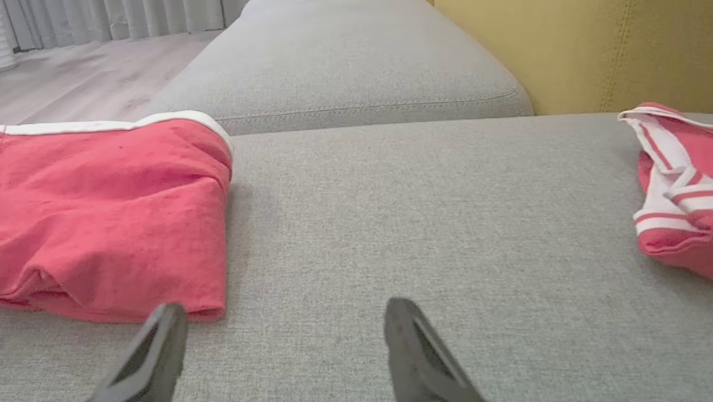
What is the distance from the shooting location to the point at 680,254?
237 millimetres

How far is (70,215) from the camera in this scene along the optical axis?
0.751 feet

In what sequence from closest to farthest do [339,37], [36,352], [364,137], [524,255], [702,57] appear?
1. [36,352]
2. [524,255]
3. [364,137]
4. [702,57]
5. [339,37]

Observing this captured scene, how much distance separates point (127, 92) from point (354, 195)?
91.11 inches

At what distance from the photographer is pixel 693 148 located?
33.1 centimetres

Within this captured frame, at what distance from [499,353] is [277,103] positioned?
0.54m

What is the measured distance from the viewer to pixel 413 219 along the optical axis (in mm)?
296

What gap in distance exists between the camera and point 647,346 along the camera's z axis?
0.21m

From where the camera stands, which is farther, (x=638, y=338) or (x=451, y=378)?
(x=638, y=338)

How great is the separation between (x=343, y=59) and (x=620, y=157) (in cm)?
48.6

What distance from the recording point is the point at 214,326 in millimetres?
217

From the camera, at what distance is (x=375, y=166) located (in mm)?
367

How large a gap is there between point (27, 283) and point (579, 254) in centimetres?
26.8

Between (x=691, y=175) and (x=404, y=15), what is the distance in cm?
90.2

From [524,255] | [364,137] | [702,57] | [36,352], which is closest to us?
[36,352]

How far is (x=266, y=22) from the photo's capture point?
45.65 inches

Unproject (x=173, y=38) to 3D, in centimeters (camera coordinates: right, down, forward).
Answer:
(-134.8, -119.2, 365.1)

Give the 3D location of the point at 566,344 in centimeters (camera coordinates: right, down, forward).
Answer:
(8.7, 6.0, 21.3)

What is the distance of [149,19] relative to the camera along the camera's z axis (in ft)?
12.30

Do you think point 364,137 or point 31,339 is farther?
point 364,137

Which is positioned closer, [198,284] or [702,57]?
[198,284]

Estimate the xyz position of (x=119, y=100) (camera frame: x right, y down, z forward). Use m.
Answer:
(-1.069, -0.460, 2.173)

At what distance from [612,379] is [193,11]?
4.09m
